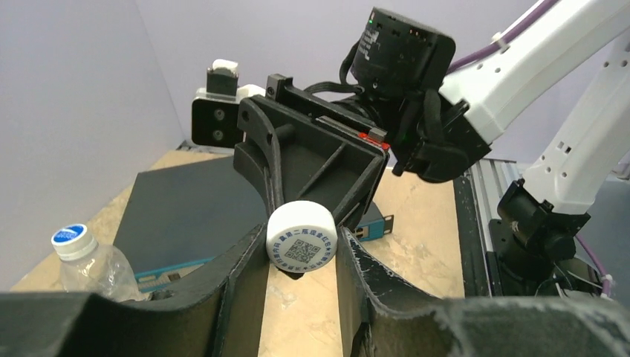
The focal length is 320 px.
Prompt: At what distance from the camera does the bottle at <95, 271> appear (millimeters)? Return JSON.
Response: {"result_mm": 319}

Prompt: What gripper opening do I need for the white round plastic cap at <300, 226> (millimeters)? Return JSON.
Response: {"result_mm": 28}

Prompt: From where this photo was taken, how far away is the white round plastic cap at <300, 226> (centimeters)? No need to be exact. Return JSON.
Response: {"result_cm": 12}

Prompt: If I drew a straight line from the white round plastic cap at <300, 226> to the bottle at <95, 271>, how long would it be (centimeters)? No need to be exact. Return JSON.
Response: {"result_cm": 30}

